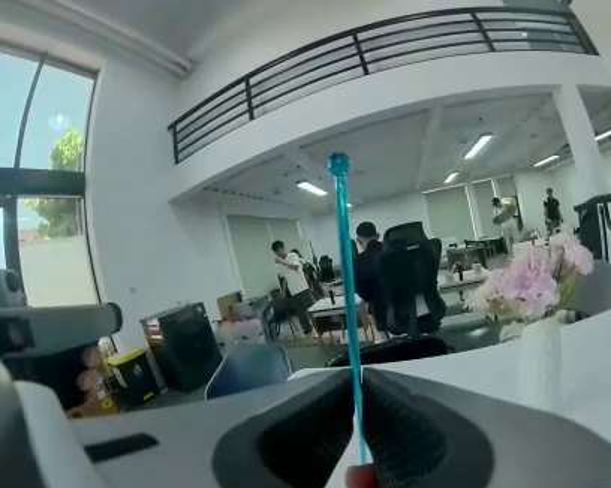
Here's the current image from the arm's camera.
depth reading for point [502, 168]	367 cm
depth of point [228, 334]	286 cm
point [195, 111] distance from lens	313 cm
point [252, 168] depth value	344 cm
